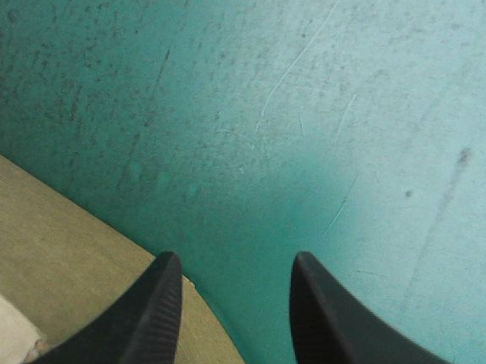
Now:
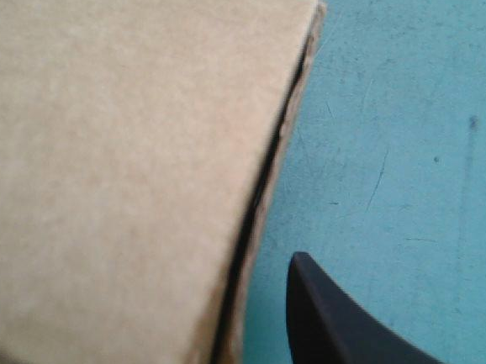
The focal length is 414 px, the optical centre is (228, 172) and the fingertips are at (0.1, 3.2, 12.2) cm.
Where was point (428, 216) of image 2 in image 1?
[384, 252]
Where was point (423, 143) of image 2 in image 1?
[399, 173]
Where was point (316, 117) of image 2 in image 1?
[286, 133]
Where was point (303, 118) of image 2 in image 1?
[272, 134]
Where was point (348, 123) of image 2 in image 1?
[319, 143]
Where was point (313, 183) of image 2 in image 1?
[271, 205]
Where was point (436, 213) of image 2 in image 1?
[394, 250]
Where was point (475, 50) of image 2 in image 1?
out of view
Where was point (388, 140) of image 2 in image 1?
[359, 167]
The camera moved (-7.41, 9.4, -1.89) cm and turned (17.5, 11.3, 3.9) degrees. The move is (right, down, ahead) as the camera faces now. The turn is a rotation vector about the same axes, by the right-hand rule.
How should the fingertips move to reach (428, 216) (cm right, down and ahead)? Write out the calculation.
In image 1: (384, 252)
Lens distortion: small
Without the rotation = (384, 252) rotated by (-17.5, -11.3, -3.9) degrees = (317, 378)
Shift in y = 378 − 216 = 162 px
Pixels from centre = 378 − 172 = 206 px
Depth = (focal length × move down − pixels from centre × move ahead) / shift = (414 × 9.4 − 206 × (-1.89)) / 162 = (3891.6 − (-389.34)) / 162 = 4280.94 / 162 = 26.4 cm
Right of the camera ≈ 12.6 cm
Down from the camera ≈ 2.7 cm
From the fingertips = (right, down, depth) − fingertips = (12.6, 2.7, 26.4) − (0.1, 3.2, 12.2) = (12.5, -0.5, 14.2) cm
Would the fingertips close on that exact spot? no
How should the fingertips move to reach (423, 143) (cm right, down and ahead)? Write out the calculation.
In image 1: (399, 173)
Lens distortion: small
Without the rotation = (399, 173) rotated by (-17.5, -11.3, -3.9) degrees = (318, 291)
Shift in y = 291 − 143 = 148 px
Pixels from centre = 291 − 172 = 119 px
Depth = (focal length × move down − pixels from centre × move ahead) / shift = (414 × 9.4 − 119 × (-1.89)) / 148 = (3891.6 − (-224.91)) / 148 = 4116.51 / 148 = 27.8 cm
Right of the camera ≈ 12.9 cm
Down from the camera ≈ -2.0 cm
From the fingertips = (right, down, depth) − fingertips = (12.9, -2.0, 27.8) − (0.1, 3.2, 12.2) = (12.8, -5.2, 15.6) cm
Would the fingertips close on that exact spot? no
